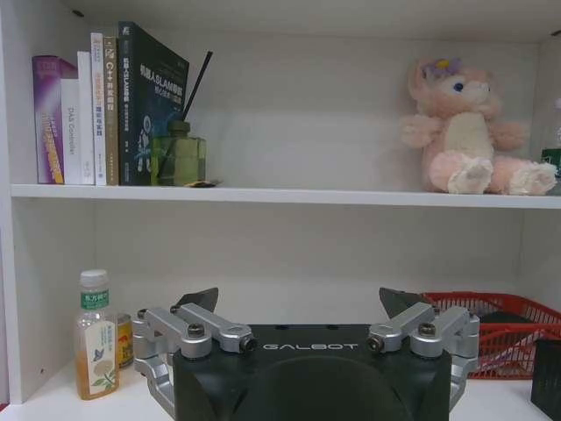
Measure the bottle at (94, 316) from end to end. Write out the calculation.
Physical span: about 20.6 cm
Endpoints: (93, 270), (97, 396)
Span in pixels = sqrt((97 - 93)^2 + (396 - 270)^2) = 126 px
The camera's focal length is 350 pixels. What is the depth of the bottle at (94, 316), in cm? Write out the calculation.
Distance from the camera = focal length * physical span / span in pixels = 350 * 20.6 / 126 = 57.2 cm
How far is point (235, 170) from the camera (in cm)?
74.8
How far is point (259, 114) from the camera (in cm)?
73.9
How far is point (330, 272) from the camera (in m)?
0.776
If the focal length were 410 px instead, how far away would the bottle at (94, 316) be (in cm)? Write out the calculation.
Distance from the camera = focal length * physical span / span in pixels = 410 * 20.6 / 126 = 67.0 cm
